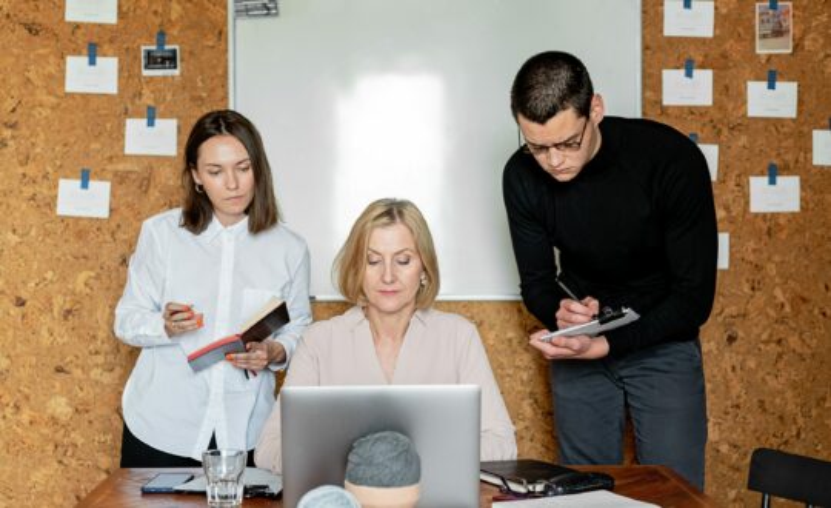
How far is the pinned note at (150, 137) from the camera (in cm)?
328.1
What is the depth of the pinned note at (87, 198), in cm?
329.3
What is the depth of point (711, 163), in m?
3.330
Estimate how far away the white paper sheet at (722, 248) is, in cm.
333.8
